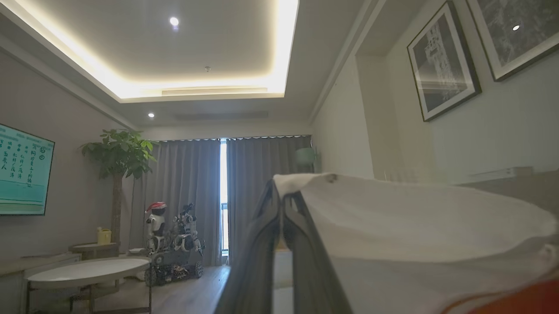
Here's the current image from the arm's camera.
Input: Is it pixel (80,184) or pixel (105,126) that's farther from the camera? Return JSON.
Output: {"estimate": "pixel (105,126)"}
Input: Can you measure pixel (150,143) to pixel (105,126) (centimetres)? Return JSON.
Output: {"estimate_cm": 61}
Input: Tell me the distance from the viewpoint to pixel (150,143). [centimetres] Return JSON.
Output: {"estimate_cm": 304}
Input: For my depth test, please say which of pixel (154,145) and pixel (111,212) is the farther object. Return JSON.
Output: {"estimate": "pixel (154,145)"}
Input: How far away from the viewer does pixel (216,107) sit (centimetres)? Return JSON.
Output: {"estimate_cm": 324}
